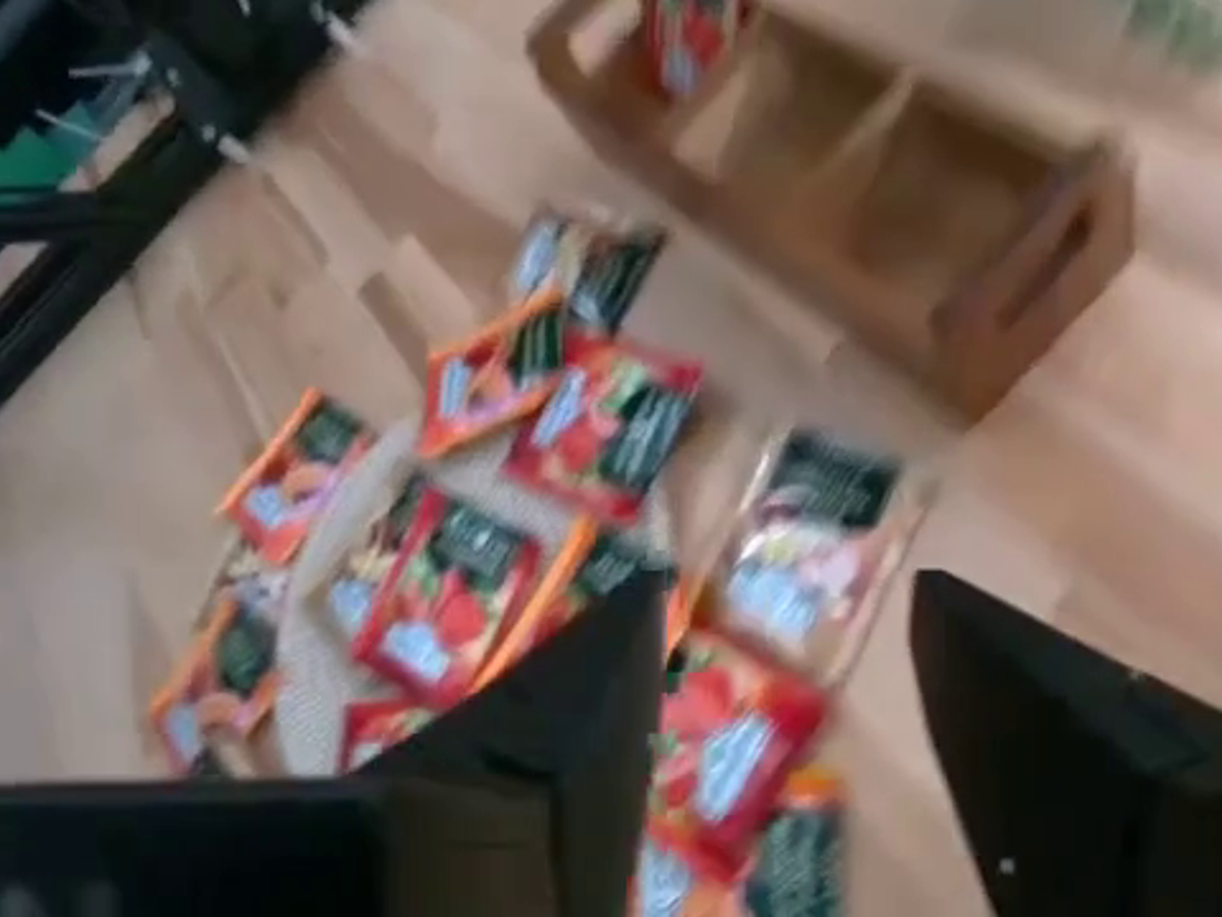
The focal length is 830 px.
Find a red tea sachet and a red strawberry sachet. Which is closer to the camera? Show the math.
Red tea sachet: pixel (276, 500), depth ≈ 39.8 cm
Red strawberry sachet: pixel (449, 597), depth ≈ 31.7 cm
Compare the depths: 31.7 < 39.8
Answer: red strawberry sachet
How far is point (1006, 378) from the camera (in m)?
0.263
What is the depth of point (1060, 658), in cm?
7.8
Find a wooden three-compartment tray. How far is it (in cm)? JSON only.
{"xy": [938, 220], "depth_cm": 29.1}
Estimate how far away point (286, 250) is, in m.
0.490
